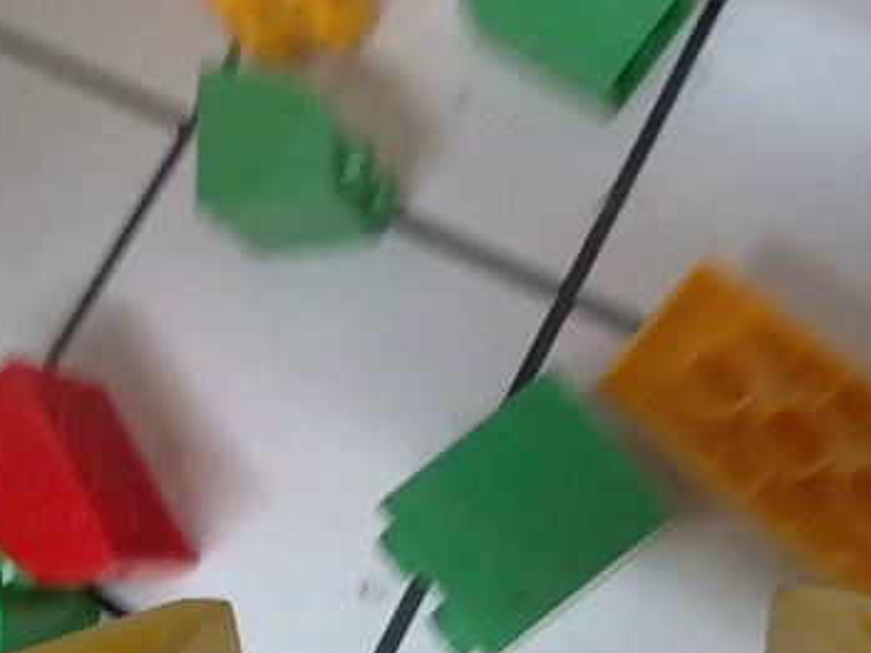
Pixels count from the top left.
<question>If the yellow-orange brick near (x=795, y=435) were moved slightly leftward in the frame, would it get farther from the green brick near (x=532, y=502) in the image?</question>
<answer>no</answer>
<question>Numbering them 1 and 2 from the left in this photo, which gets number 1, the yellow-orange brick near (x=795, y=435) or the green brick near (x=532, y=502)?</question>
<answer>the green brick</answer>
